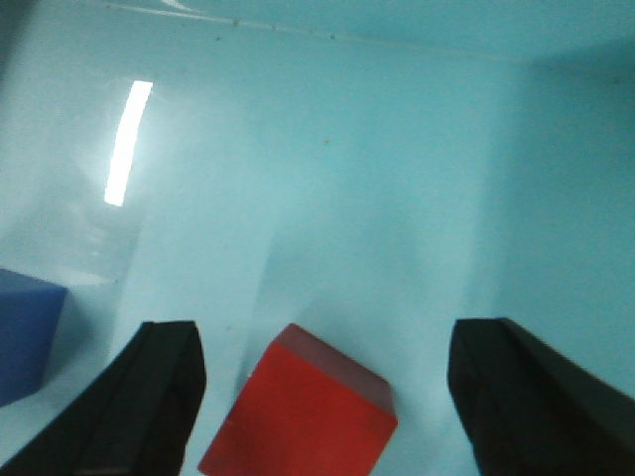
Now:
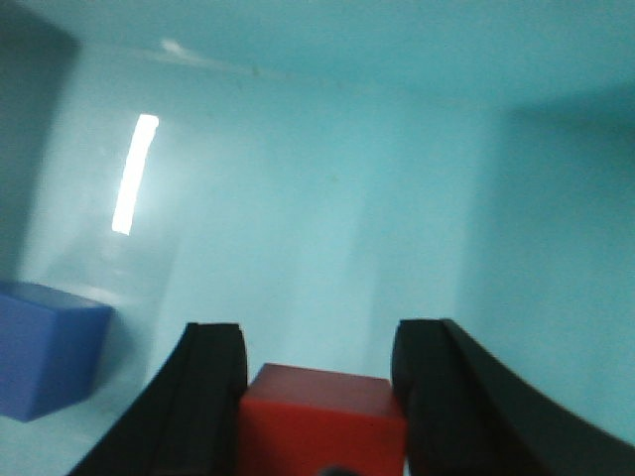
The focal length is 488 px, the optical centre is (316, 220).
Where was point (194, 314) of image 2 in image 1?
[162, 296]
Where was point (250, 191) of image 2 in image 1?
[229, 157]
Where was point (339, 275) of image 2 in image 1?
[330, 251]
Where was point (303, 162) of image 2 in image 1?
[289, 123]
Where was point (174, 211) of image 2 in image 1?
[141, 179]
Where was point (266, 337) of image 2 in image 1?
[245, 323]
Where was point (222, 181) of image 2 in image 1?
[197, 145]
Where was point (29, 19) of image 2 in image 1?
out of view
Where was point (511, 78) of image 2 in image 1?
[530, 21]
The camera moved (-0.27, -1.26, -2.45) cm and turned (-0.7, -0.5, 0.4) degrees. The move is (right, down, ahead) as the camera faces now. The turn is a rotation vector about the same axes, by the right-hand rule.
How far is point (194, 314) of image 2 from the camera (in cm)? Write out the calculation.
Match in image 1: (162, 296)
Lens distortion: small
Corrected for the turn = (162, 296) rotated by (0.7, 0.5, -0.4) degrees = (167, 291)
Shift in x = 167 - 194 = -27 px
Pixels from centre = 167 - 316 = -149 px
Depth = (focal length * move right - pixels from centre * move ahead) / shift = (488 * (-0.27) - (-149) * (-2.45)) / (-27) = (-131.76 - 365.05) / (-27) = -496.81 / (-27) = 18.4 cm
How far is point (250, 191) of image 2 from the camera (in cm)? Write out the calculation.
Match in image 1: (229, 157)
Lens distortion: small
Corrected for the turn = (229, 157) rotated by (0.7, 0.5, -0.4) degrees = (233, 152)
Shift in y = 152 - 191 = -39 px
Pixels from centre = 152 - 220 = -68 px
Depth = (focal length * move down - pixels from centre * move ahead) / shift = (488 * (-1.26) - (-68) * (-2.45)) / (-39) = (-614.88 - 166.6) / (-39) = -781.48 / (-39) = 20.0 cm
